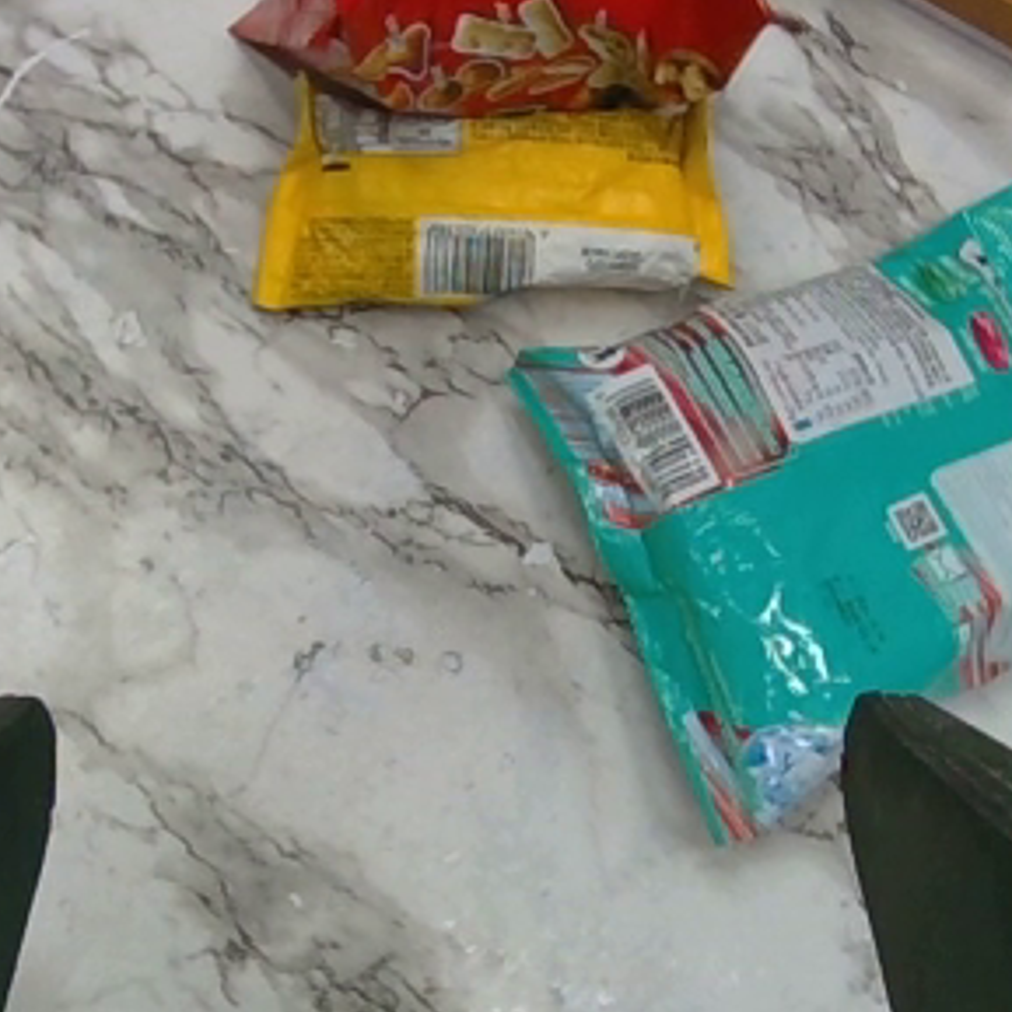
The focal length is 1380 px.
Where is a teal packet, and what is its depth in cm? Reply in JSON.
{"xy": [891, 474], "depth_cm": 34.6}
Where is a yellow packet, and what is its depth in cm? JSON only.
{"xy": [390, 208], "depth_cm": 35.6}
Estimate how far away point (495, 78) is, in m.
0.337
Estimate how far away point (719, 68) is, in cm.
34.0
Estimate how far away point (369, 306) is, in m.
0.373
